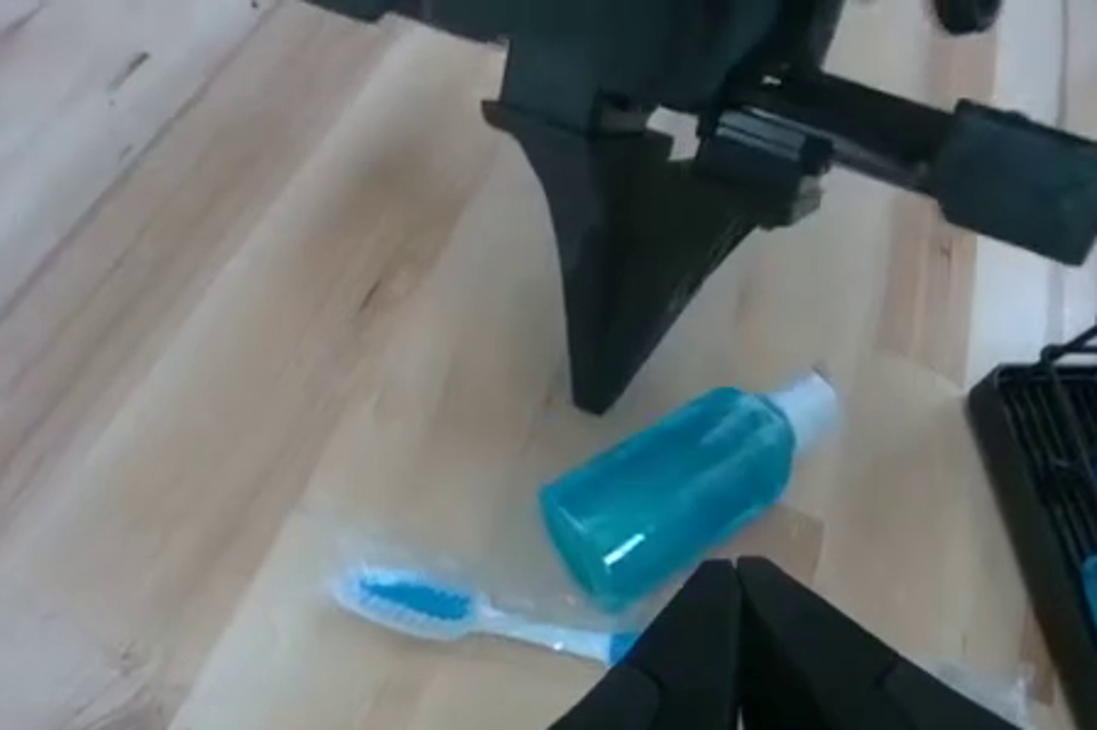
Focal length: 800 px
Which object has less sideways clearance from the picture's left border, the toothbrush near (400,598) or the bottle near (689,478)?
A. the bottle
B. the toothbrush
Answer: B.
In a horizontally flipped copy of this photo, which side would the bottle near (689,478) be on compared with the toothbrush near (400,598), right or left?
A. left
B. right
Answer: A.
